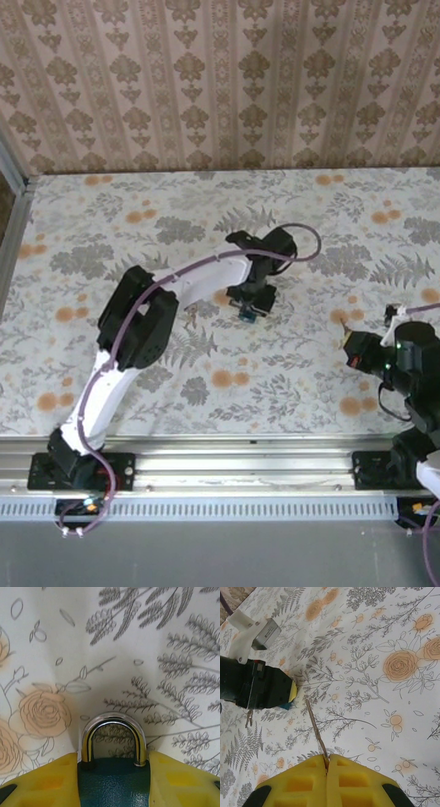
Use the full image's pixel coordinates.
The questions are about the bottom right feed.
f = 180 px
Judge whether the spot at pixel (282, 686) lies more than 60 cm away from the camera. No
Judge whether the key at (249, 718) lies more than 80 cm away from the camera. No
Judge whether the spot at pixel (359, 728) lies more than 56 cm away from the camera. No
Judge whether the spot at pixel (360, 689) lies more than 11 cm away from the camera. Yes
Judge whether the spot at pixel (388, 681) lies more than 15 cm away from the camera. Yes
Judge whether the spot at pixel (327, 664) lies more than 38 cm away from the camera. No
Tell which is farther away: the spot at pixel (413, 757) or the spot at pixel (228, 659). The spot at pixel (228, 659)
